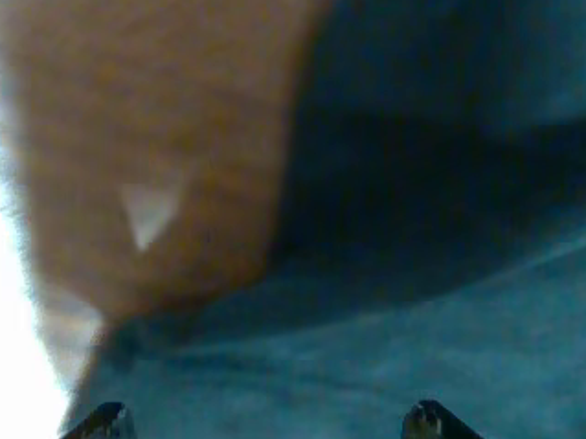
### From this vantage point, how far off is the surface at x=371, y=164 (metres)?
0.109 m

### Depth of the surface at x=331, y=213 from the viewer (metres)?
0.111 m

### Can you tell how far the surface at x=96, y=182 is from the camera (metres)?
0.101 m

